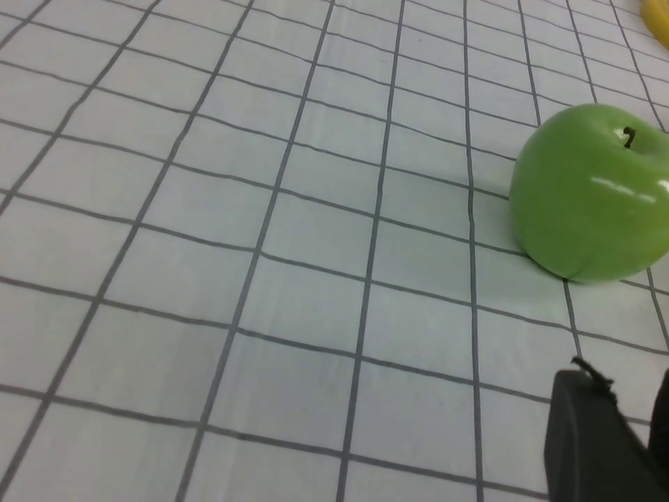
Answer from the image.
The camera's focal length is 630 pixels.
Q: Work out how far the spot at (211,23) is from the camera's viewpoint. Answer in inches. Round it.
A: Around 15in.
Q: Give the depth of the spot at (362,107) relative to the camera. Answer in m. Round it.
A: Around 0.35m.
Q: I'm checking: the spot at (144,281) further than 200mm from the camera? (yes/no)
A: Yes.
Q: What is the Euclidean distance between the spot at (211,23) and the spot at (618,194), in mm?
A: Around 246mm.
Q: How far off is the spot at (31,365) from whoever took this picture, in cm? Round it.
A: Around 21cm.
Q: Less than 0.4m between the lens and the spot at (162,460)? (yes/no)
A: Yes.
